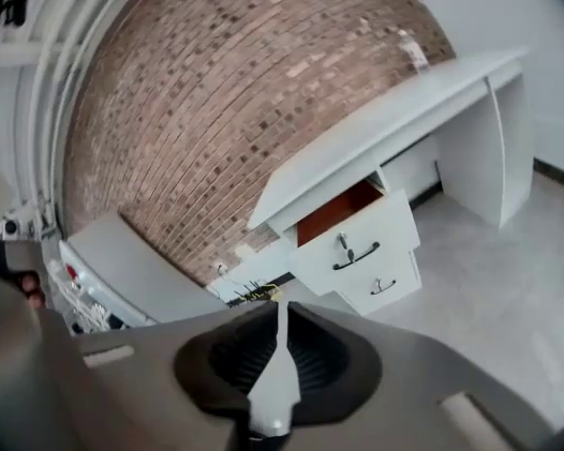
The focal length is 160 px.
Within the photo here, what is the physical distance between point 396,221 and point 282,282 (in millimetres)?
1174

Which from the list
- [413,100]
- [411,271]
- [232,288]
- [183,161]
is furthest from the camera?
[232,288]

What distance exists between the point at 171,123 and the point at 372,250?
3.949 ft

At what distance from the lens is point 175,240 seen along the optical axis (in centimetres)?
123.9

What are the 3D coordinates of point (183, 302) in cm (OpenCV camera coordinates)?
(-85.1, 67.8, 121.4)

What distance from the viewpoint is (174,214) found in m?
1.113

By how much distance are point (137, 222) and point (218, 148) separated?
1.056m

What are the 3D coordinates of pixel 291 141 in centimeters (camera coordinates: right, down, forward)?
(5.0, -46.0, 82.8)

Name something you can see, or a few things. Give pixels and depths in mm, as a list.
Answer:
- drawer [350, 222]: 316 mm

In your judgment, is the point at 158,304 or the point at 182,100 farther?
the point at 158,304

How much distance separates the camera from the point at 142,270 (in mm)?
1056

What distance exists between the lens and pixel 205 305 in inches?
53.64

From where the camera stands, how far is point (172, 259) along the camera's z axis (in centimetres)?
136.1

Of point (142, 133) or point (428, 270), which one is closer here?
point (428, 270)

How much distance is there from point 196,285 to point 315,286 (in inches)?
55.82

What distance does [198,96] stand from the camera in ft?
2.313

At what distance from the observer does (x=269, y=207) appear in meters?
0.423

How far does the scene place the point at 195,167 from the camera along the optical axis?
0.924m
